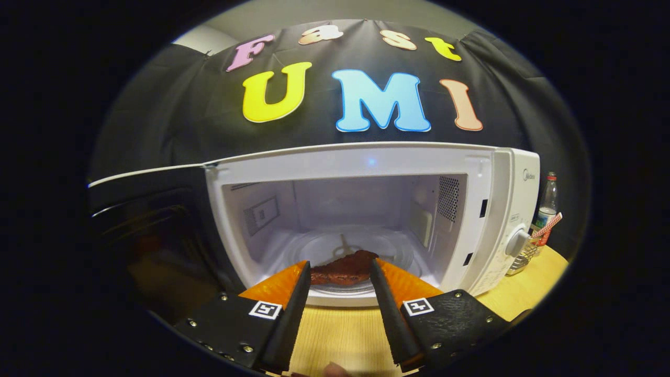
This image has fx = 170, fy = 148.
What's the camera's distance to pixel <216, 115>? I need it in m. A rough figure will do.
About 0.52 m
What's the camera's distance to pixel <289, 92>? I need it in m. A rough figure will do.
About 0.50 m
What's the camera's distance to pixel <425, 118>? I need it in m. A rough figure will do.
About 0.49 m
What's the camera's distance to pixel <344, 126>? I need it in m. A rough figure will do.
About 0.51 m
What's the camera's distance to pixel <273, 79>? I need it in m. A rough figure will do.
About 0.50 m
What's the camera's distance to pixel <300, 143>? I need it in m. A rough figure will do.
About 0.53 m
